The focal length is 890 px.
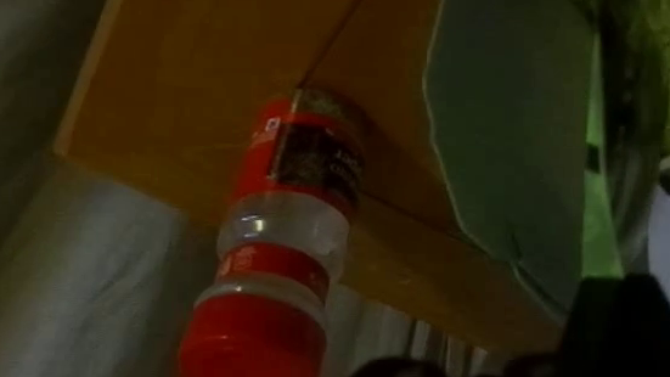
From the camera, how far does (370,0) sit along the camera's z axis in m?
0.36

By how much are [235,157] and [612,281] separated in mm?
313

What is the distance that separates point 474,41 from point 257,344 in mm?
148

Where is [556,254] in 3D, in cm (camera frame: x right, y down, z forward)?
(5.5, 1.7, 21.7)

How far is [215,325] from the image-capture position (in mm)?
329

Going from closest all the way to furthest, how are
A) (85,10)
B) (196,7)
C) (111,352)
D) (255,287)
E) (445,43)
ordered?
(445,43)
(255,287)
(196,7)
(111,352)
(85,10)

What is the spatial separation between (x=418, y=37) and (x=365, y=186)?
97mm

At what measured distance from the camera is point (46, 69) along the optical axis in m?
1.12

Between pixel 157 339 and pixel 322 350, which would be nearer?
pixel 322 350

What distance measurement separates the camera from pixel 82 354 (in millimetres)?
883

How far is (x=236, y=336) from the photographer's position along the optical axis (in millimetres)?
324

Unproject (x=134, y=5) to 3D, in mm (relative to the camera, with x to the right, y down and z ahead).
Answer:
(-81, -75, 383)

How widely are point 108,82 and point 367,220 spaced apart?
0.458 feet

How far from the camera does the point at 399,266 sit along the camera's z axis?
48.8cm

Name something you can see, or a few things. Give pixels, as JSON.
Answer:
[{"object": "sachet", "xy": [598, 191]}]

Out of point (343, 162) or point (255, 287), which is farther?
point (343, 162)

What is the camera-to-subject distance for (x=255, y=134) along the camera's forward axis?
40.2cm

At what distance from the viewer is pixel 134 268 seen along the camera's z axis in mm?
951
